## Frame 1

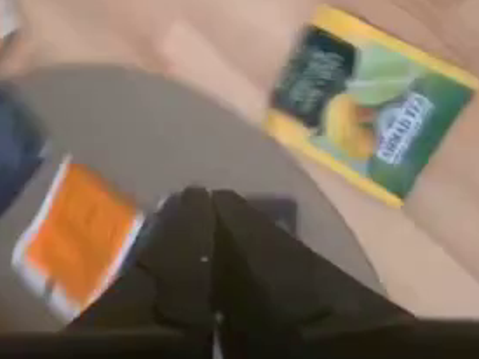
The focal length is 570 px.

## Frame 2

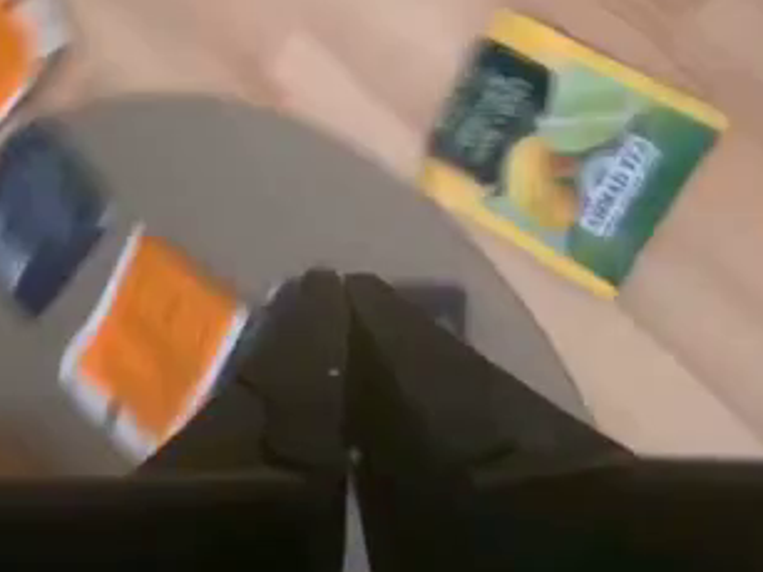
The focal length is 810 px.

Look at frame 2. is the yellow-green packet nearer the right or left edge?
right

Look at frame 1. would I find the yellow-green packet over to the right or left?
right

